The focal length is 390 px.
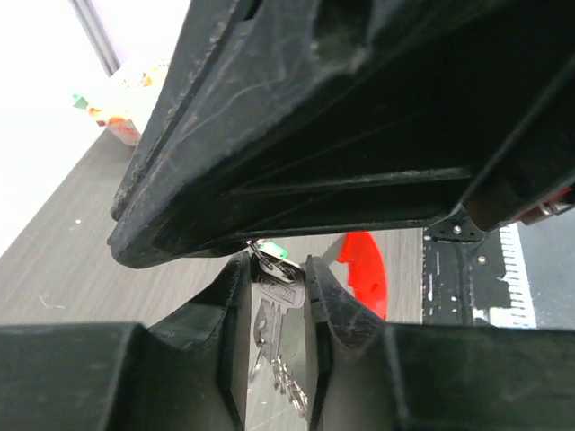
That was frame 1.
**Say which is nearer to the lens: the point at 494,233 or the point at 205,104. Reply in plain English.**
Looking at the point at 494,233 and the point at 205,104, the camera sits closer to the point at 205,104.

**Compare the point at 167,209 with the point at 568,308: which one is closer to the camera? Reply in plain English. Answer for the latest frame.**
Of the point at 568,308 and the point at 167,209, the one nearer the lens is the point at 167,209.

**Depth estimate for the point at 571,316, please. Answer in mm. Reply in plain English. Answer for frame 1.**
From the lens, the point at 571,316 is about 461 millimetres away.

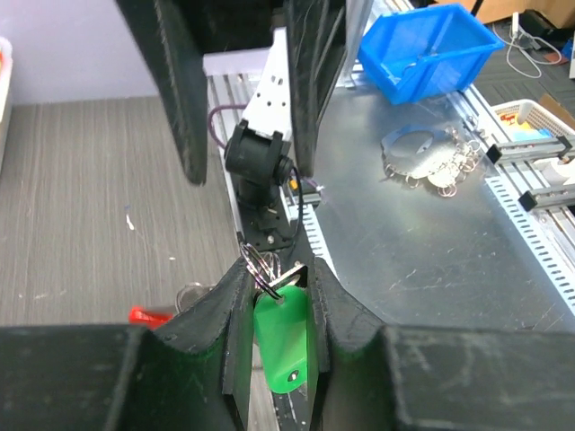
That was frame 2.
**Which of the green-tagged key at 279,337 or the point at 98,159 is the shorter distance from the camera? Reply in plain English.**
From the camera's viewpoint, the closer of the green-tagged key at 279,337 and the point at 98,159 is the green-tagged key at 279,337.

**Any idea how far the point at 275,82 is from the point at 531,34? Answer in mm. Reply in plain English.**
Straight-line distance, the point at 275,82 to the point at 531,34: 3025 millimetres.

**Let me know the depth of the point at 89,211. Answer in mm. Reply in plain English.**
In this image, the depth of the point at 89,211 is roughly 573 millimetres.

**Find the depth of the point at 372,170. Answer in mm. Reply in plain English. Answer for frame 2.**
Seen from the camera, the point at 372,170 lies at a depth of 691 millimetres.

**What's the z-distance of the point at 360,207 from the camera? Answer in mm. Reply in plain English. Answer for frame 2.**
The depth of the point at 360,207 is 640 millimetres.

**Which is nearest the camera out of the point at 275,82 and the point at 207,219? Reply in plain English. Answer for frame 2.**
Measured from the camera, the closer of the point at 275,82 and the point at 207,219 is the point at 275,82.

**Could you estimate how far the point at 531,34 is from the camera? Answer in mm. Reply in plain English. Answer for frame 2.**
Judging by eye, the point at 531,34 is 2713 millimetres from the camera.

